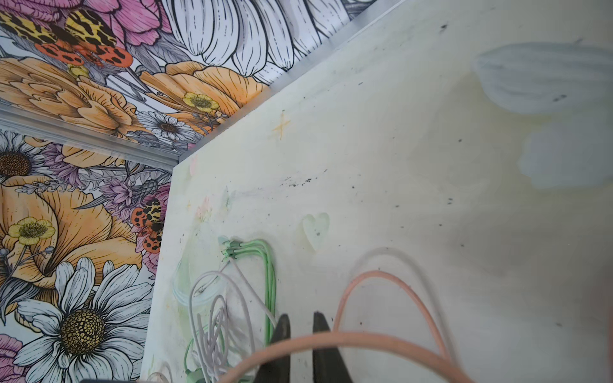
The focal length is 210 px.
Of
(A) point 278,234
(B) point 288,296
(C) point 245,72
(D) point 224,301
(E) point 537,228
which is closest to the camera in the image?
(E) point 537,228

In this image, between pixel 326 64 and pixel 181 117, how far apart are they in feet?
1.222

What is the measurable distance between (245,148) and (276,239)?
15.9cm

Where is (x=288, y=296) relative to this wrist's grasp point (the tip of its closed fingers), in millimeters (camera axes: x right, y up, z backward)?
(-11, -38, -121)

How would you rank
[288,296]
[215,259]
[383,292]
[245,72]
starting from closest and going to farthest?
[383,292] → [288,296] → [245,72] → [215,259]

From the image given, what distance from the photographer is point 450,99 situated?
13.9cm

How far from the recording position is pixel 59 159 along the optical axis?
0.532 meters

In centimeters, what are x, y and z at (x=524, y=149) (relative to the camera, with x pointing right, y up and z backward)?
(11.5, 2.6, -11.1)

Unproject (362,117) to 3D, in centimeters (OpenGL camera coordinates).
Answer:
(5.4, 6.9, -18.5)

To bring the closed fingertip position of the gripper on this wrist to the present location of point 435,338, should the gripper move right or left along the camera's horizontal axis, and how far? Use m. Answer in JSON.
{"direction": "right", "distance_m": 0.080}

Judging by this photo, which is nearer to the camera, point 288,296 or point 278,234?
point 288,296

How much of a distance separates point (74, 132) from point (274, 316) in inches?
26.69

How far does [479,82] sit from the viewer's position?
0.129 metres

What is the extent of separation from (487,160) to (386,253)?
78 millimetres

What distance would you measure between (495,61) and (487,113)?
0.030m

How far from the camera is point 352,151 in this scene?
7.37 inches

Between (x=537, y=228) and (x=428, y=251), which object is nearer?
(x=537, y=228)

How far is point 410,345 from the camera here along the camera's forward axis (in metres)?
0.132

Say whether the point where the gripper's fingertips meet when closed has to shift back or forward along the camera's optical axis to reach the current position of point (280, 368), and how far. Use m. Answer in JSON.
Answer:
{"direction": "back", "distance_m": 0.030}

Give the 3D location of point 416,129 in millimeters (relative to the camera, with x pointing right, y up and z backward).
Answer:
(82, 48, -151)

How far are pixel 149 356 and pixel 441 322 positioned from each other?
67.6 cm

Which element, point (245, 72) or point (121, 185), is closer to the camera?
point (245, 72)

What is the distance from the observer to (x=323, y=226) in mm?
197

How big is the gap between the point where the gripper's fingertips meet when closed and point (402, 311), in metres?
0.082

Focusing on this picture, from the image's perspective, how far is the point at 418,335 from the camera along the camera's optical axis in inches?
5.14

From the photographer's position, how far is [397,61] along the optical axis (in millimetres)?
170

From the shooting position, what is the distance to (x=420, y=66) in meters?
0.156
